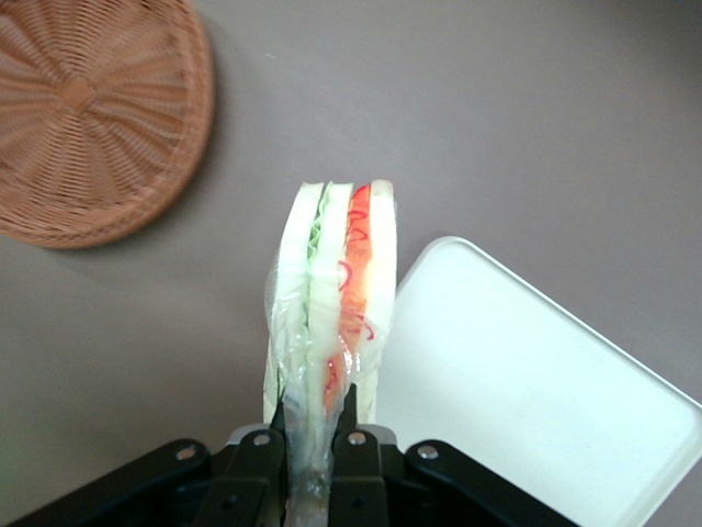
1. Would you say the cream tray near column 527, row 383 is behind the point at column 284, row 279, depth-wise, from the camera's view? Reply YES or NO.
YES
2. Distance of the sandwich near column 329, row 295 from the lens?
Approximately 16.8 centimeters.
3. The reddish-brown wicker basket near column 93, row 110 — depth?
Depth: 41.9 centimeters.
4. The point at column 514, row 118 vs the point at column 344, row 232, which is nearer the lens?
The point at column 344, row 232 is closer.
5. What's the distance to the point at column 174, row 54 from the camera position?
About 41.0 centimeters.
